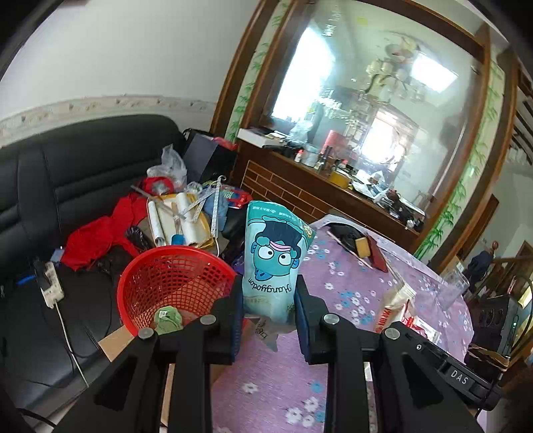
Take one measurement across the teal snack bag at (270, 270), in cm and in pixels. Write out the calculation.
Physical size ≈ 5.9 cm
Opposite edges: (261, 316), (284, 207)
Size in the image = √((284 − 261)² + (316 − 207)²) = 111 px
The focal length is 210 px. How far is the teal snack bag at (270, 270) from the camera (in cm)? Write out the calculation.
Distance = focal length × physical size / size in the image = 210 × 5.9 / 111 = 11.2 cm
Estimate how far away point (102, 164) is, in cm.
68.9
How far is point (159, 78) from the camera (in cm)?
87.1
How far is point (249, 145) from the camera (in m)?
1.165
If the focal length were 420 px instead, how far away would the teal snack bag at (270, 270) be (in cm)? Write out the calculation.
Distance = focal length × physical size / size in the image = 420 × 5.9 / 111 = 22.3 cm
